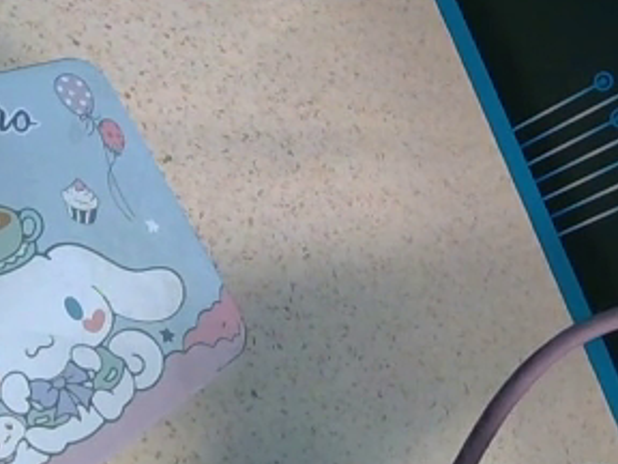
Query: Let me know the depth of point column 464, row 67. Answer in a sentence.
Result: The depth is 76.4 cm.
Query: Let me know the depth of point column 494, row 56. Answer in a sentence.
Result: The depth is 81.6 cm.
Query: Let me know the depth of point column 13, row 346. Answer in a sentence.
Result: The depth is 24.9 cm.
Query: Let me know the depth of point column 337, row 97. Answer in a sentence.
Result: The depth is 58.2 cm.
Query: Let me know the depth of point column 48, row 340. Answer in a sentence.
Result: The depth is 25.9 cm.
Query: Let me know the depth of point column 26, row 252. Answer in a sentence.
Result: The depth is 26.5 cm.
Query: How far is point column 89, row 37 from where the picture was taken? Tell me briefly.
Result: 43.2 cm.
